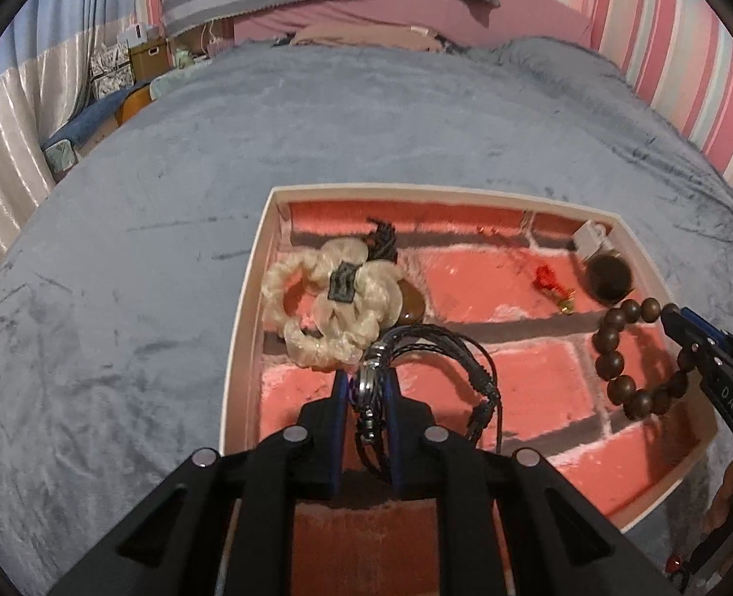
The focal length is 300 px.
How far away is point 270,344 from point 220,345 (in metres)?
0.031

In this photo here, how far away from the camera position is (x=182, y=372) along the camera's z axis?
0.473 ft

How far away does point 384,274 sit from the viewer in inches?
6.42

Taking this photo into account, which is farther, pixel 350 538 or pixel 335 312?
pixel 335 312

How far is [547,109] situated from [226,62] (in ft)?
3.371

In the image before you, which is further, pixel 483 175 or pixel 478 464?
pixel 483 175

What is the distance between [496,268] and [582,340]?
8.4 cm

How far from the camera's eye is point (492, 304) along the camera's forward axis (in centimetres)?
18.4

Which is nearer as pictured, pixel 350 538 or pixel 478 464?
pixel 478 464

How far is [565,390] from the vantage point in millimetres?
148

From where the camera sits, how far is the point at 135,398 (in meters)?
0.130

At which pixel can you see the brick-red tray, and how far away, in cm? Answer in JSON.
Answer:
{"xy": [246, 349], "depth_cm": 13.3}

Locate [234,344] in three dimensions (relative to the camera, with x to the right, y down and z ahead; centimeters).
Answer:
(-5.8, 2.0, 12.2)

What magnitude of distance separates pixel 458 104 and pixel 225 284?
1.618 feet

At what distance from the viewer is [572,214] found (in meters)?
0.220

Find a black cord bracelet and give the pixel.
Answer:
(441, 364)

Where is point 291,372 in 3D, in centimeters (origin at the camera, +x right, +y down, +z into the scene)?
(-3.9, 3.9, 15.0)

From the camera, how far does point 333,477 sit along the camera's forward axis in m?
0.062

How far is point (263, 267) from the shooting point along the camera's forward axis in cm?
16.7
